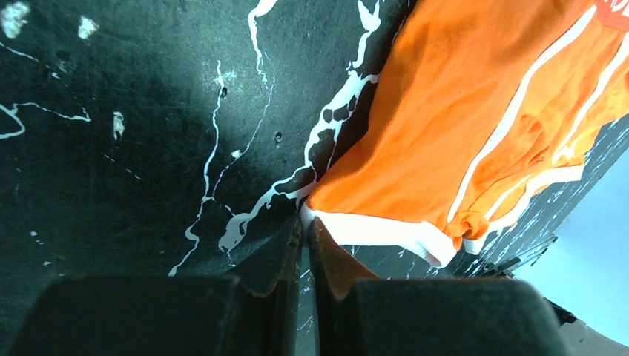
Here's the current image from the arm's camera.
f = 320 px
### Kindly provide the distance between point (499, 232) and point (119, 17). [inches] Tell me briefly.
The distance separating point (499, 232) and point (119, 17) is roughly 17.4 inches.

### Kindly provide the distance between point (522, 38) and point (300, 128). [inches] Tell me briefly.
The distance separating point (522, 38) and point (300, 128) is roughly 4.3 inches.

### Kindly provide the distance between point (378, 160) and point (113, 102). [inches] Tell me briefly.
The distance separating point (378, 160) and point (113, 102) is roughly 4.0 inches.

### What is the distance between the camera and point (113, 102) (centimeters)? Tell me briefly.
Point (113, 102) lies at roughly 8.1 centimeters from the camera.

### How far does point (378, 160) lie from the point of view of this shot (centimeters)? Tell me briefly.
In camera coordinates, point (378, 160) has a depth of 14.2 centimeters.

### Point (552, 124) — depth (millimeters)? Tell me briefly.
In camera coordinates, point (552, 124) has a depth of 225 millimeters.

